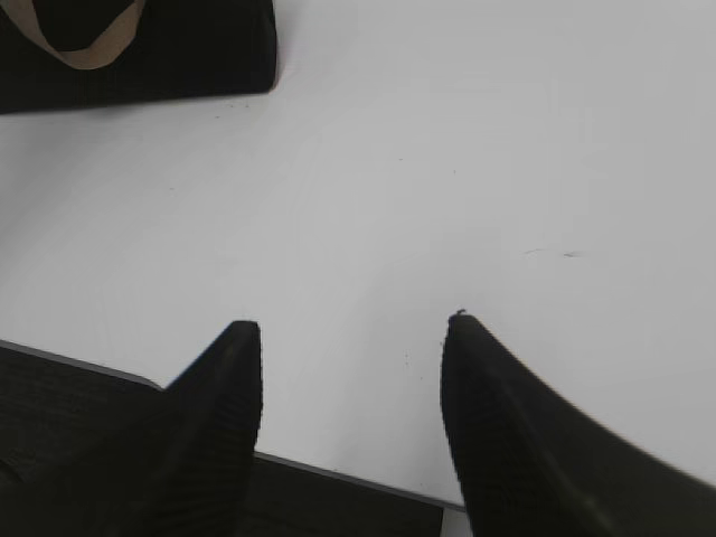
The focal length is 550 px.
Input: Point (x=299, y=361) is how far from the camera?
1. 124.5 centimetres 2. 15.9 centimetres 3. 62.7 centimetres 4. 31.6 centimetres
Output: 4. 31.6 centimetres
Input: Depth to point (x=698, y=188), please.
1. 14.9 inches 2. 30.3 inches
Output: 1. 14.9 inches
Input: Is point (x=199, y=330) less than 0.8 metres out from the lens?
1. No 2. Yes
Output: 2. Yes
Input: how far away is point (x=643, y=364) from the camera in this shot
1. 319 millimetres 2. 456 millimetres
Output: 1. 319 millimetres
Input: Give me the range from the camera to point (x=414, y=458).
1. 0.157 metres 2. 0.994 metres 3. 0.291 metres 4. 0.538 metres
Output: 3. 0.291 metres
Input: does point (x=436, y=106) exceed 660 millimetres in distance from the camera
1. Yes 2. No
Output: 2. No
